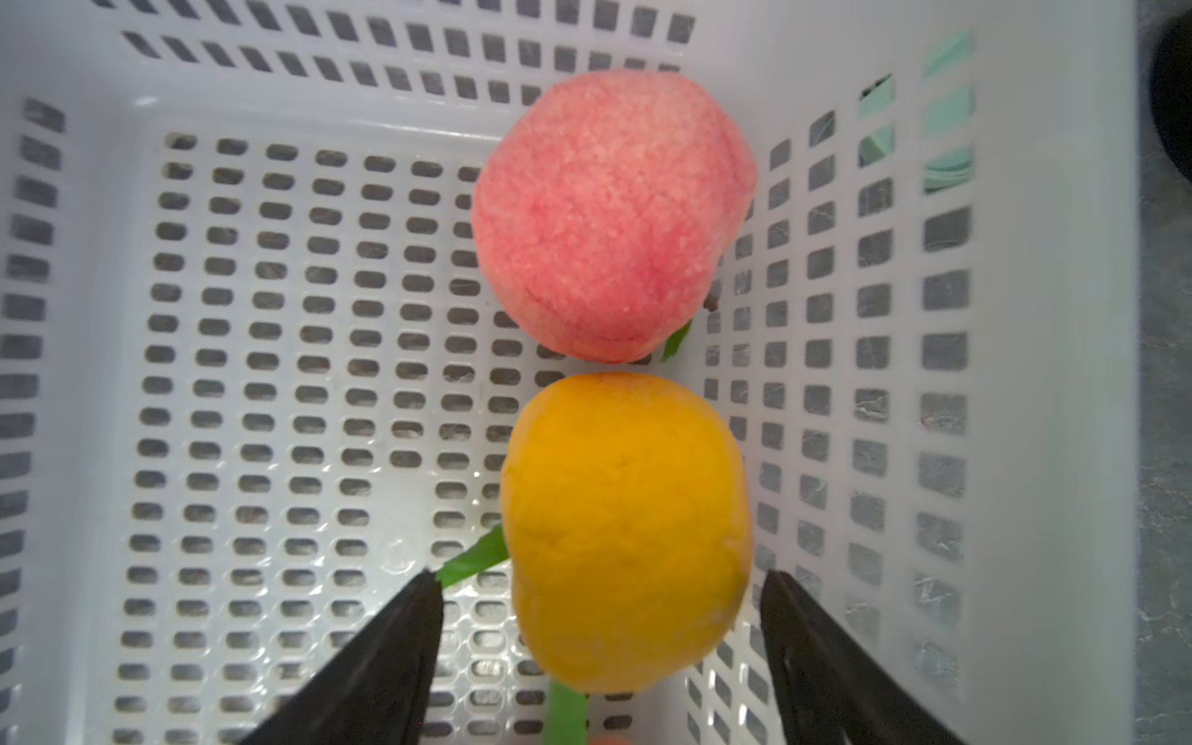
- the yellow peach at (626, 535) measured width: 55 mm.
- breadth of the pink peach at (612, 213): 57 mm.
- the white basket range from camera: 64 mm.
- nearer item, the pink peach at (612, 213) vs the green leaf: The pink peach.
